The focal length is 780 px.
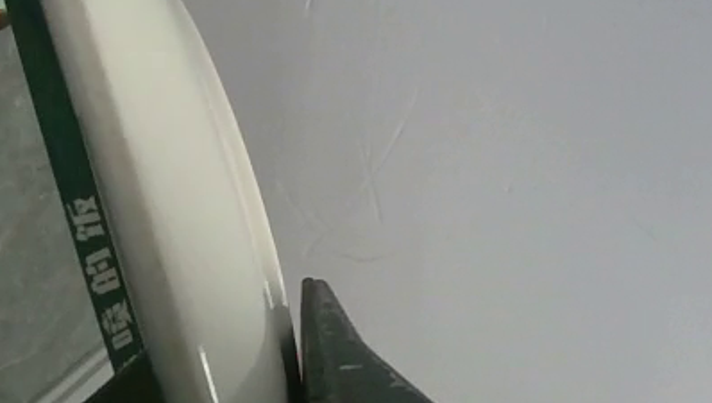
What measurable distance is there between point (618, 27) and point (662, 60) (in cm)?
4.7

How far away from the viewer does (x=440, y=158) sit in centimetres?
72.8

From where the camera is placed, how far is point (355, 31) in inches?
28.11

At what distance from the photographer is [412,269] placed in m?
0.753

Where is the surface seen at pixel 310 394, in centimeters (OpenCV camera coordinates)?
(-0.6, 2.2, 9.0)

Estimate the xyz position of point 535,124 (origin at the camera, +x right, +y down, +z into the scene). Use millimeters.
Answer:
(159, -69, 712)

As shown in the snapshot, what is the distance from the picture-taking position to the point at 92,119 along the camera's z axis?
83mm

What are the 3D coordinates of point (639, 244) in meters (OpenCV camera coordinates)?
(0.252, 0.038, 0.723)

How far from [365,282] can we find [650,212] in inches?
10.43

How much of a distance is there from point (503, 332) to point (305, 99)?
0.292 m

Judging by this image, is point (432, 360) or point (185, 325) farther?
point (432, 360)

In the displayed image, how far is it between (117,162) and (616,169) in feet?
2.228

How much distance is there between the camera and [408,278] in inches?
29.74

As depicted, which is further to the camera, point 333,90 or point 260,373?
point 333,90

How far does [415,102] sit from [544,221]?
0.160m

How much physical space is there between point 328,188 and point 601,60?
0.883ft

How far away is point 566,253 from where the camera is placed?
2.406 feet

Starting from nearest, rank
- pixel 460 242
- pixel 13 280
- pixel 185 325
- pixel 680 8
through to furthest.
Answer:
pixel 185 325 < pixel 13 280 < pixel 680 8 < pixel 460 242

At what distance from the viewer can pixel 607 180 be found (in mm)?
715

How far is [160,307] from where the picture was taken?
0.082m

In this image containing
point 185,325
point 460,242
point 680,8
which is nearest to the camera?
point 185,325

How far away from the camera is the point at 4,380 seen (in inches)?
22.43

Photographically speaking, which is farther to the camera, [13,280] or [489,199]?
[489,199]
